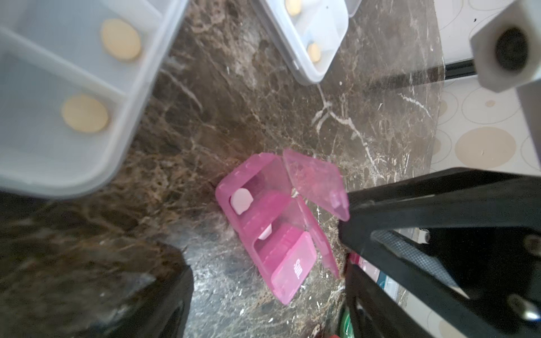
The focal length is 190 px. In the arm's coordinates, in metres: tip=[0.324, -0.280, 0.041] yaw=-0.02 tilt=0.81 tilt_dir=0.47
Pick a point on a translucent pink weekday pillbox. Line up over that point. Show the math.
Translucent pink weekday pillbox: pixel (284, 256)
Spot straight below the gripper: (235, 251)
Gap right in the picture ≈ 0.021 m
Gap up in the picture ≈ -0.002 m
Picture right, in the arm's axes = (cos(yaw), sin(yaw)) = (cos(-0.02), sin(-0.02)) = (1.000, -0.020)
Picture up, in the arm's axes = (-sin(yaw), cos(yaw)) = (0.020, 1.000)
Move = gap right × picture right + gap up × picture up = 0.021 × (1.000, -0.020) + (-0.002) × (0.020, 1.000) = (0.021, -0.002) m
New position = tip + move = (0.324, -0.280) + (0.021, -0.002) = (0.345, -0.282) m
Length of the move = √(0.021² + (-0.002)²) = 0.021 m
Lined up already (within 0.02 m)? 0.021 ≥ 0.02, so no
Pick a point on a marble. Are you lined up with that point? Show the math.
Marble: pixel (89, 250)
Spot straight below the gripper: (235, 251)
Gap right in the picture ≈ -0.063 m
Gap up in the picture ≈ 0.024 m
Picture right, in the arm's axes = (cos(yaw), sin(yaw)) = (cos(-0.02), sin(-0.02)) = (1.000, -0.020)
Picture up, in the arm's axes = (-sin(yaw), cos(yaw)) = (0.020, 1.000)
Move = gap right × picture right + gap up × picture up = -0.063 × (1.000, -0.020) + 0.024 × (0.020, 1.000) = (-0.063, 0.025) m
New position = tip + move = (0.324, -0.280) + (-0.063, 0.025) = (0.261, -0.255) m
Length of the move = √((-0.063)² + 0.025²) = 0.068 m
Lined up (within 0.02 m)? 0.068 ≥ 0.02, so no
